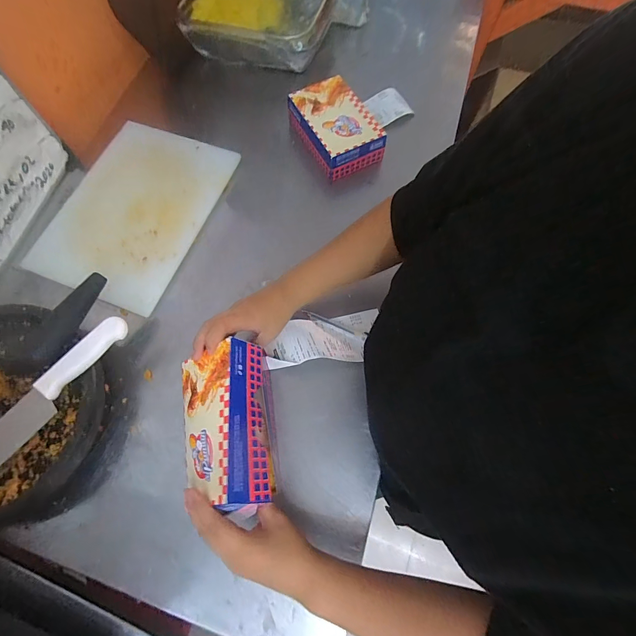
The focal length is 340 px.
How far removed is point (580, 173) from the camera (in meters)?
0.322

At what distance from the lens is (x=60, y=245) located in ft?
1.834

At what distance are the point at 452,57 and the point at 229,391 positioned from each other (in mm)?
1308

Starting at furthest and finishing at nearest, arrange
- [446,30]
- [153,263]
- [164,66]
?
1. [446,30]
2. [164,66]
3. [153,263]

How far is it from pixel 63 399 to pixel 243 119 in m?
0.767

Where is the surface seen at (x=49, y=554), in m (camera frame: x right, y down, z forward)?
(-0.335, 0.296, 0.412)

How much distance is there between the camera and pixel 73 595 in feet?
1.313

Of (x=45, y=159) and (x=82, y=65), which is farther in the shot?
(x=82, y=65)

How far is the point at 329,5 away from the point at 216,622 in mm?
1066

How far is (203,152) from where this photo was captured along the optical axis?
0.628 meters

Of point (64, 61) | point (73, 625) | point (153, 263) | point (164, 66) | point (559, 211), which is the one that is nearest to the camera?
point (559, 211)

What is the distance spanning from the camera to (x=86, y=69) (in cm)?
68.2

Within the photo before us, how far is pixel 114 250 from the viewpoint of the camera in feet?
1.798

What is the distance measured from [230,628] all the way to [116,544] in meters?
0.174

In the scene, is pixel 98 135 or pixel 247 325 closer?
pixel 247 325

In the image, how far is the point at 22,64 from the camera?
0.615 meters

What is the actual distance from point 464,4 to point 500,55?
0.178m

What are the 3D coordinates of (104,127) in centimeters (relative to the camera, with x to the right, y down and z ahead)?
(-51.0, -45.2, 79.8)

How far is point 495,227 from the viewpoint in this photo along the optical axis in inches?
14.51

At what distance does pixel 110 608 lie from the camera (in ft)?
1.305

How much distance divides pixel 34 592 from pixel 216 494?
0.292m

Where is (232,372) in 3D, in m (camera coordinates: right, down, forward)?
(-0.098, 0.063, 0.384)

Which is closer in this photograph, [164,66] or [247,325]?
[247,325]
